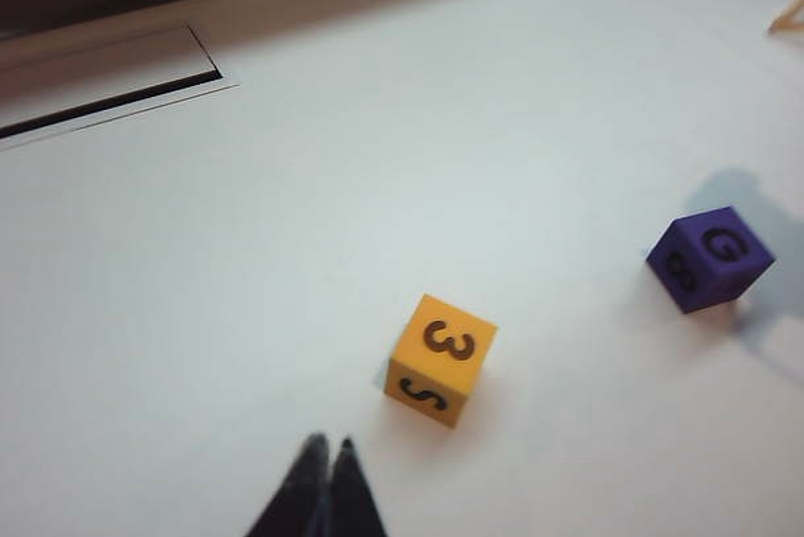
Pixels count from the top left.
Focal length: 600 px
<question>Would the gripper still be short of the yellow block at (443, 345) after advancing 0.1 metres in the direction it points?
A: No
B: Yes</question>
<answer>B</answer>
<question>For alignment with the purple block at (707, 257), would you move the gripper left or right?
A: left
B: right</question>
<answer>B</answer>
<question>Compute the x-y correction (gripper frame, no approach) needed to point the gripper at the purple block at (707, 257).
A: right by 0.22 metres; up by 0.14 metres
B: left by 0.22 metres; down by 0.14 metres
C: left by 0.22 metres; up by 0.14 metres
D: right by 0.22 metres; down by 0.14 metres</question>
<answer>D</answer>
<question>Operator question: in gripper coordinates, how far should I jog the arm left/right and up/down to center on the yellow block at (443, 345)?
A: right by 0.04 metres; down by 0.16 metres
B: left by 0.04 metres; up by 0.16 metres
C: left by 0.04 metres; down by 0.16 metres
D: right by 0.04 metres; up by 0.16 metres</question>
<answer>A</answer>
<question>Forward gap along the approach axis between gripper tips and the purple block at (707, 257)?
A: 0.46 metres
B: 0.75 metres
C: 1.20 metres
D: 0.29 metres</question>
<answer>D</answer>
